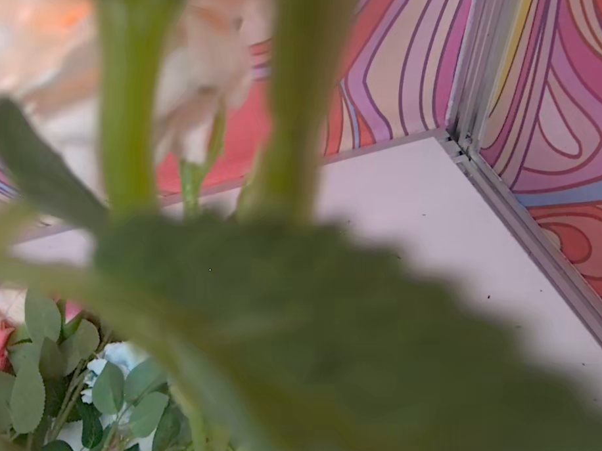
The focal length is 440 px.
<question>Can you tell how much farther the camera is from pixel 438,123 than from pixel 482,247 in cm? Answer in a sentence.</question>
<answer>Measured from the camera, pixel 438,123 sits behind pixel 482,247 by 16 cm.</answer>
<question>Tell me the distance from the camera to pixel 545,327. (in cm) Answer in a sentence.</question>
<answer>The estimated depth of pixel 545,327 from the camera is 44 cm.</answer>
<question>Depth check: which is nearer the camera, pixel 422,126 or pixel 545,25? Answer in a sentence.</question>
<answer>Comparing pixel 422,126 with pixel 545,25, the nearer to the camera is pixel 545,25.</answer>
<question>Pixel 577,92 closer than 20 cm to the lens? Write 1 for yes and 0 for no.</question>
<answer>0</answer>
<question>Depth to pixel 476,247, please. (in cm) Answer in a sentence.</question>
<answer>From where the picture was taken, pixel 476,247 is about 50 cm away.</answer>
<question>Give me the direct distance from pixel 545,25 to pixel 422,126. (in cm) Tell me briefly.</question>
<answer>Between pixel 545,25 and pixel 422,126, the distance is 19 cm.</answer>
